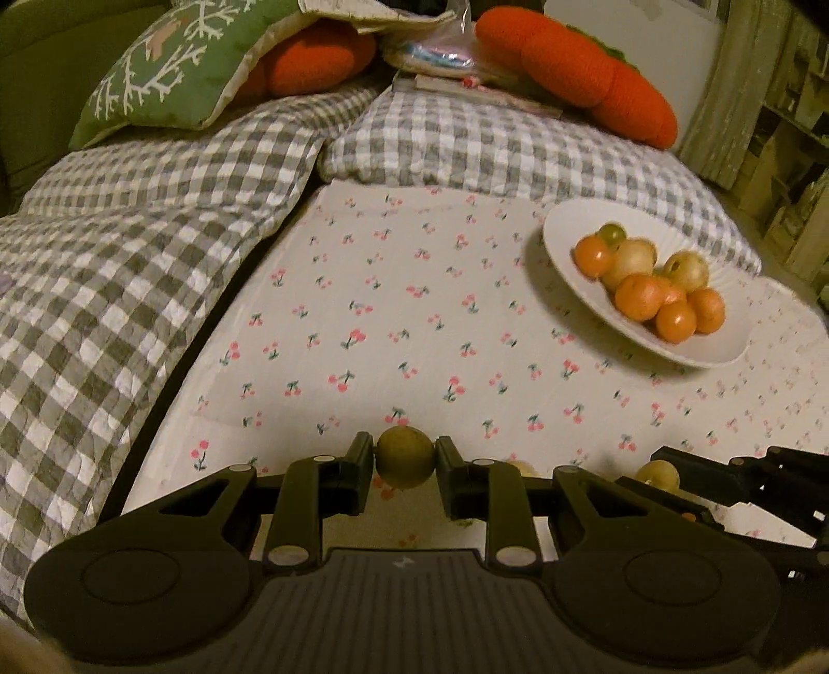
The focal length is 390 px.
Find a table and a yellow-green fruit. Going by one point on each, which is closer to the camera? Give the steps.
Table: pixel (394, 291), depth ~ 29.3 cm
Yellow-green fruit: pixel (405, 464), depth ~ 14.3 cm
Depths: 14.3 < 29.3
Answer: yellow-green fruit
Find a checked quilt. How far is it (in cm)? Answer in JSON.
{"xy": [130, 270], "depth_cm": 21.8}
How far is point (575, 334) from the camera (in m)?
0.27
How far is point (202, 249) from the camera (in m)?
0.25
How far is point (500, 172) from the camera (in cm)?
37.5
